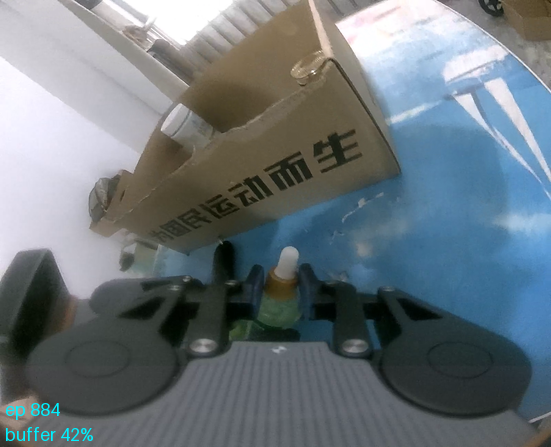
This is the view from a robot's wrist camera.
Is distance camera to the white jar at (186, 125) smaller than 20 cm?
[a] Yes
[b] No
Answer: [b]
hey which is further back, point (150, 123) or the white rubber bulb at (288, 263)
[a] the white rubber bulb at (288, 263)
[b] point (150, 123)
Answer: [b]
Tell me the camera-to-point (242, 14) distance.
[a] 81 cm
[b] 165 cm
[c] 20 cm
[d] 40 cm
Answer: [b]
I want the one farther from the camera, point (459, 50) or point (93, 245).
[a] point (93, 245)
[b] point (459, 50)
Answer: [a]
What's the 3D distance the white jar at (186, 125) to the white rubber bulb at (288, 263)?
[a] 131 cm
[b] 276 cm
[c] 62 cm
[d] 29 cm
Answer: [d]
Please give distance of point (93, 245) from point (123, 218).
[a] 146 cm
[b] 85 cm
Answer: [a]
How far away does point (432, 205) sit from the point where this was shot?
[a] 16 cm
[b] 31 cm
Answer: [a]
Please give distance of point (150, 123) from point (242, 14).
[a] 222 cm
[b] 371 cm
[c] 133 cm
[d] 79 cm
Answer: [c]
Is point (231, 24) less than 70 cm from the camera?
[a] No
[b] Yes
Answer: [a]
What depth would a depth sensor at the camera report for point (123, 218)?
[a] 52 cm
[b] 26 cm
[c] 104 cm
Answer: [b]
